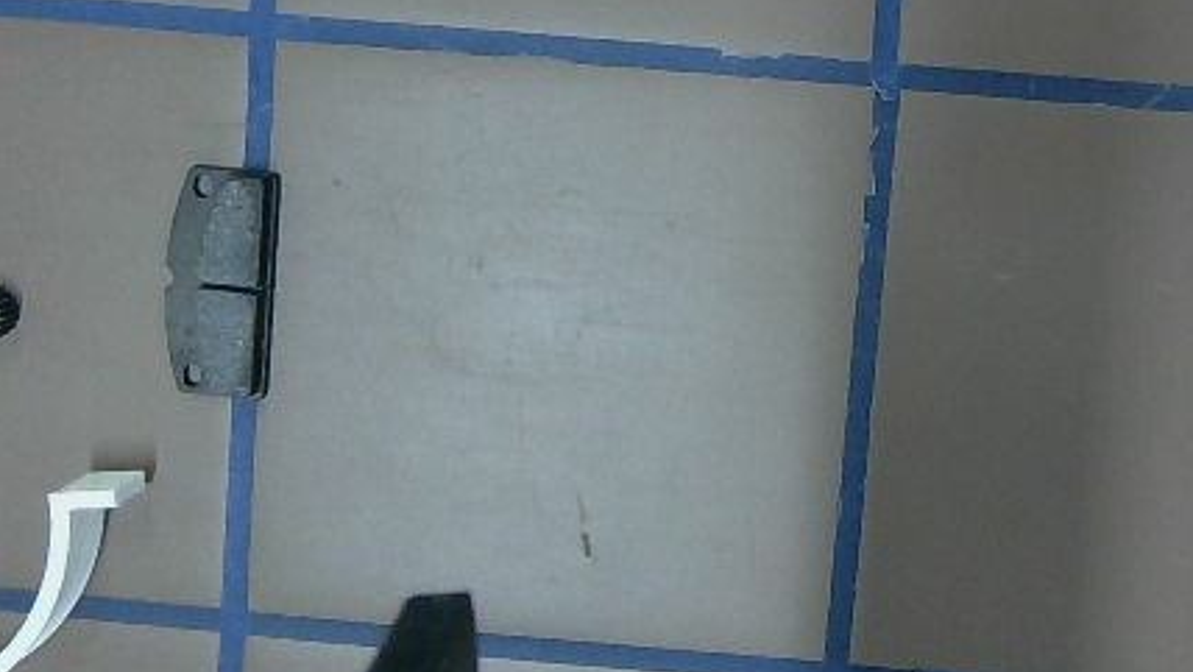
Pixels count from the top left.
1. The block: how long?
8.8 centimetres
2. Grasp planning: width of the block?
4.2 centimetres
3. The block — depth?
49.8 centimetres
